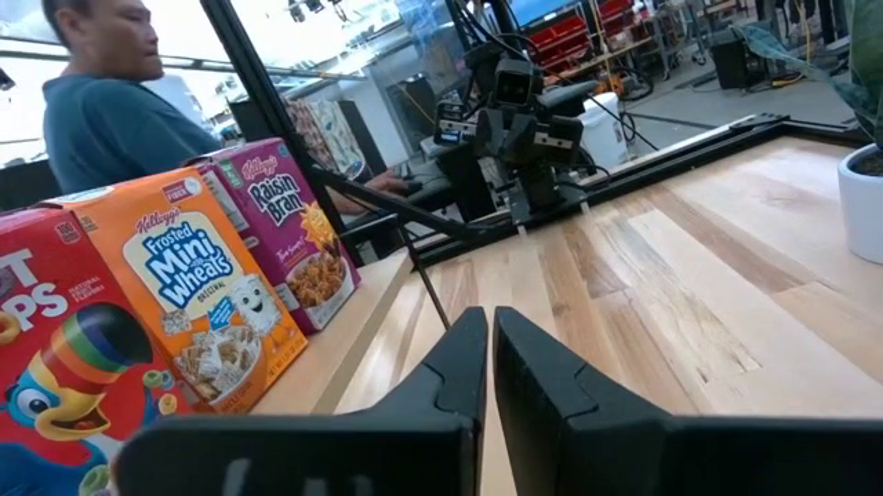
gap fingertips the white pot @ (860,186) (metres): 0.394
